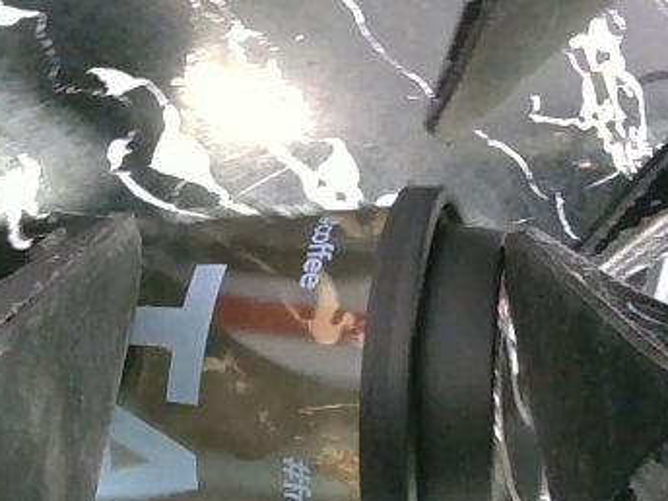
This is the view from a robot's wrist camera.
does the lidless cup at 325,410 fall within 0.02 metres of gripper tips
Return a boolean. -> False
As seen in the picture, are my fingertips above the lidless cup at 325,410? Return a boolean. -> True
